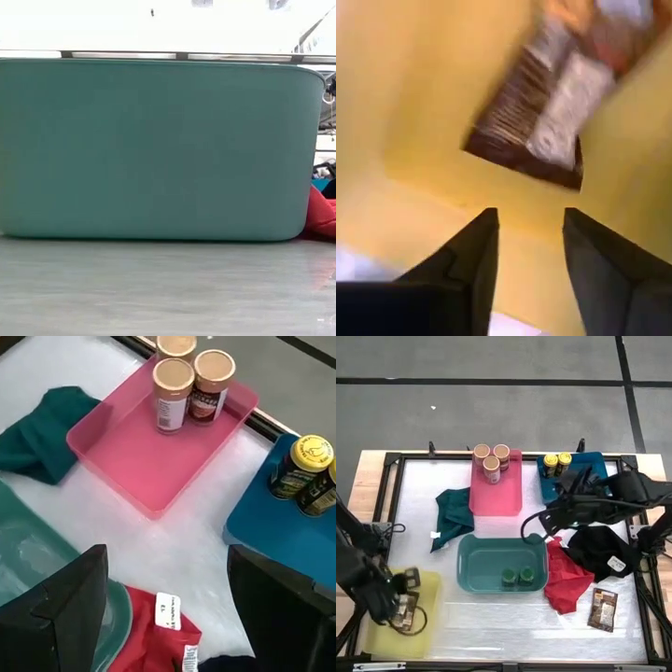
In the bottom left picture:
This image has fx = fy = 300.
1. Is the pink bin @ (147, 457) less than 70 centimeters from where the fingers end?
yes
